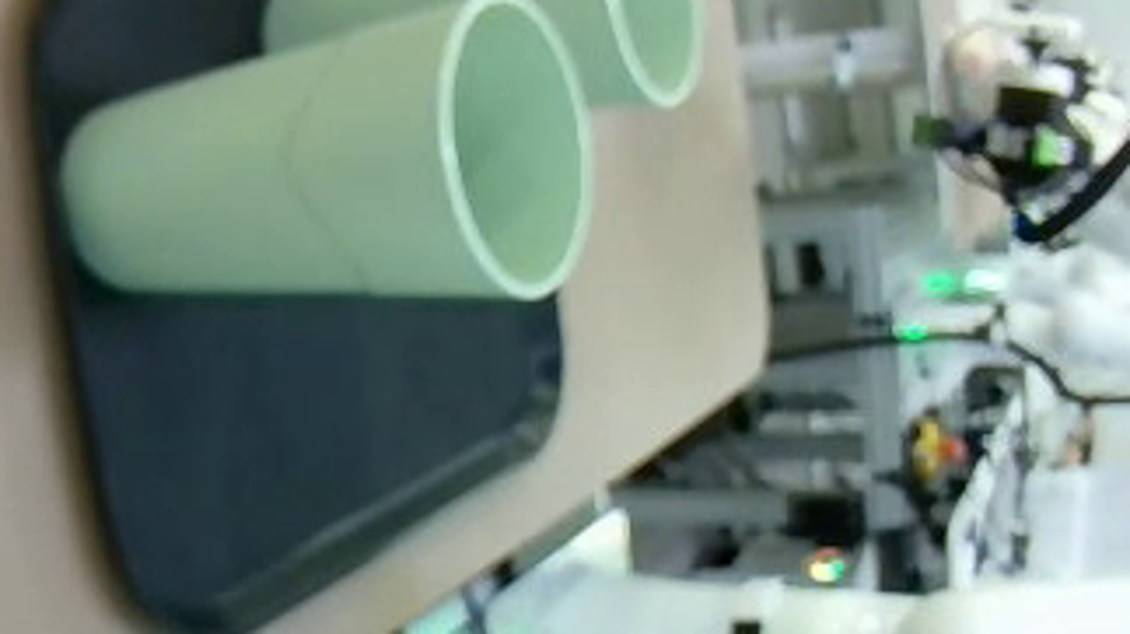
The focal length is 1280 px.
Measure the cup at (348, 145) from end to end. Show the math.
Physical size ~ 17.1 cm
Endpoints: (68, 145), (589, 145)
Apparent size = 589 - 68 = 521 px
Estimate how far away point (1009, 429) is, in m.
2.19
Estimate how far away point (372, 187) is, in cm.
33.5
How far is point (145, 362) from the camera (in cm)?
44.5
